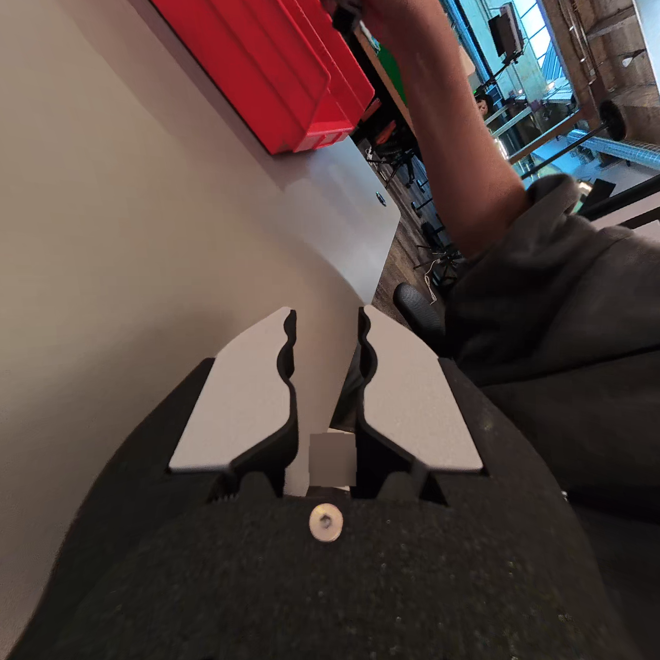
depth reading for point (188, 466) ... 0.062 meters
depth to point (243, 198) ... 0.264 meters
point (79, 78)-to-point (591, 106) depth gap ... 4.277 meters
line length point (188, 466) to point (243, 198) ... 0.260 meters
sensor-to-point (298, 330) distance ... 0.249 meters
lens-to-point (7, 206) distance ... 0.135 meters
